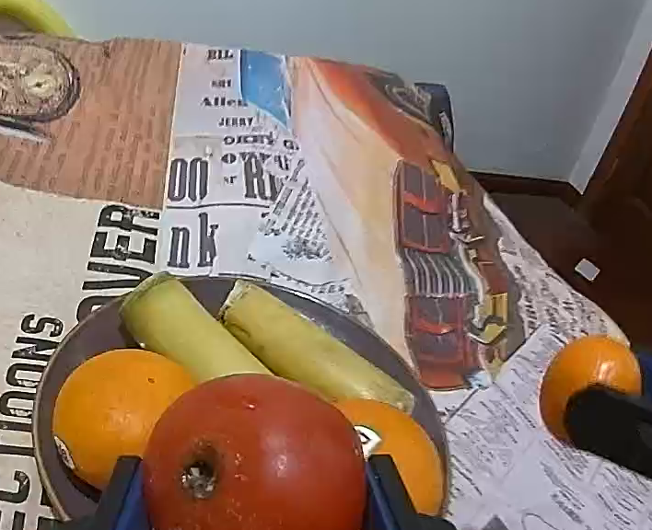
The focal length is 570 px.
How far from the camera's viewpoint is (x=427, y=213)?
47.0 centimetres

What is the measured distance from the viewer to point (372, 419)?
0.21 metres

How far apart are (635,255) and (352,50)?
1.33 meters

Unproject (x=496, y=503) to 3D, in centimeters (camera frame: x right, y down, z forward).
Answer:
(9.0, 11.9, 26.2)

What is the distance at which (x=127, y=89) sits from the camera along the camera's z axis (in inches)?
19.00

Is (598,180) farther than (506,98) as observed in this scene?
Yes

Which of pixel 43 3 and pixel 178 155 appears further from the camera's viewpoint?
pixel 43 3

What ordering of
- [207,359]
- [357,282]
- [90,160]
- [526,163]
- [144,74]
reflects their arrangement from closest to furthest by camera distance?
[207,359]
[357,282]
[90,160]
[144,74]
[526,163]

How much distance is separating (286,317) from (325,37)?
1271mm

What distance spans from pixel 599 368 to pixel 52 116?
435mm

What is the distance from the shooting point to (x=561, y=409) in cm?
14.0

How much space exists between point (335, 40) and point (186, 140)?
107.2cm

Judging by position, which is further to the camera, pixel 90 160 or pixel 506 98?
pixel 506 98

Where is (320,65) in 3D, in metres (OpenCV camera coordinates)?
(-0.003, -0.219, 0.596)

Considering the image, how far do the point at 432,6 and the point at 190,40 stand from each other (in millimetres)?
675

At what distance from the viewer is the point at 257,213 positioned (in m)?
0.40

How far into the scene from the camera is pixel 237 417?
100mm

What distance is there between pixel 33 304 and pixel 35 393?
0.07m

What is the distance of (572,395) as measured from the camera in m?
0.14

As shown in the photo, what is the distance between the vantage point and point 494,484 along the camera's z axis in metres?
0.27

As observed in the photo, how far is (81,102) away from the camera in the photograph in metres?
0.45

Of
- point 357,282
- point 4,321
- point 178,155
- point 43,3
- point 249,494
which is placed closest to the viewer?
point 249,494

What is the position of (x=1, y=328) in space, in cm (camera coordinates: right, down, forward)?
(-16.8, 3.0, 25.8)
